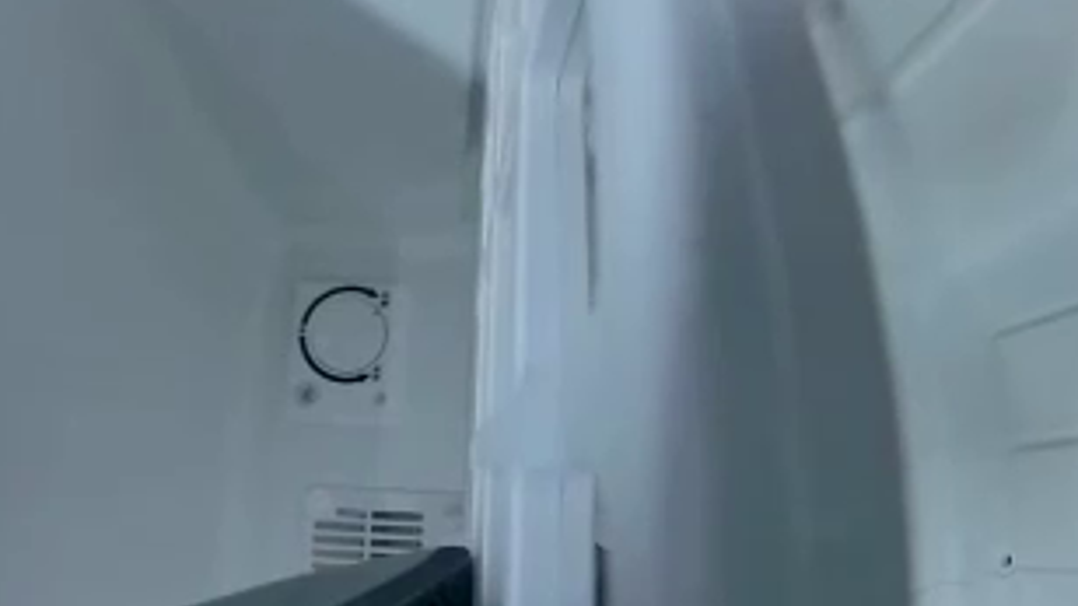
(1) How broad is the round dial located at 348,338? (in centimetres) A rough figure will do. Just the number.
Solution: 4
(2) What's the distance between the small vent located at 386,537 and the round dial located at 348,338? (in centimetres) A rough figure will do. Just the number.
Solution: 8
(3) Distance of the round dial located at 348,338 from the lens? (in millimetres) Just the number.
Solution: 213
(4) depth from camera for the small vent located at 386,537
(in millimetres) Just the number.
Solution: 195
